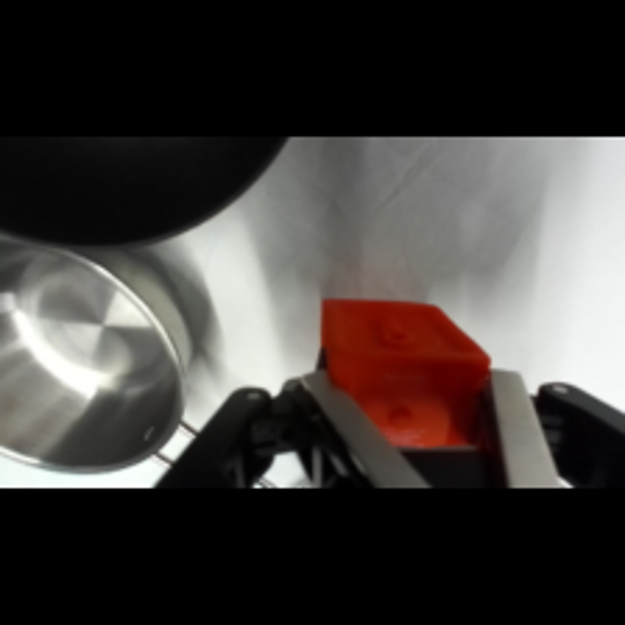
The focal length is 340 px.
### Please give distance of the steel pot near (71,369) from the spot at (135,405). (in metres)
0.046 m

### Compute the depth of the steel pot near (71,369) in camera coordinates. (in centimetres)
20.9 cm

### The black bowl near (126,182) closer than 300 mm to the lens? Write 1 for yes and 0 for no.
1

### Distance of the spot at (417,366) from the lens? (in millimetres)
107 mm

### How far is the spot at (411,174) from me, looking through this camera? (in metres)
0.159 m

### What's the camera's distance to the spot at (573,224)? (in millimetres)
166 mm

